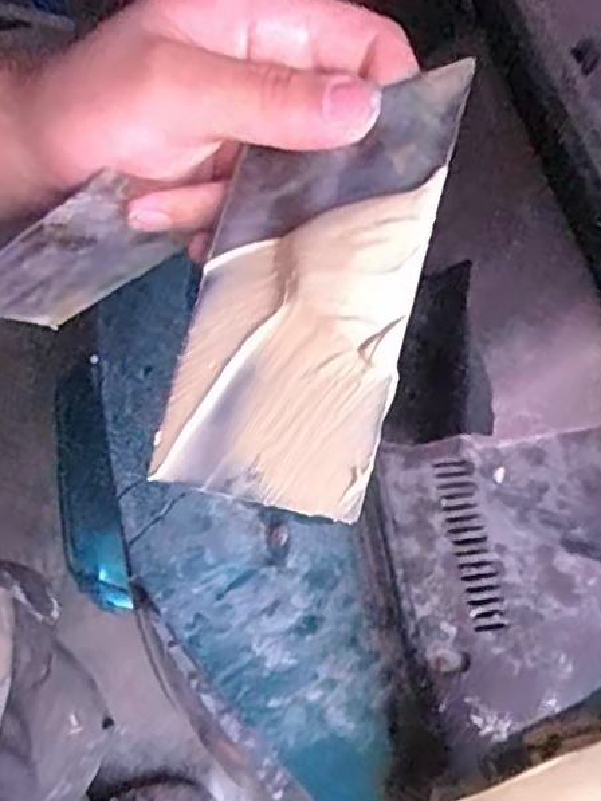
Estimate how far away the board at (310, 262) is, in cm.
25.1
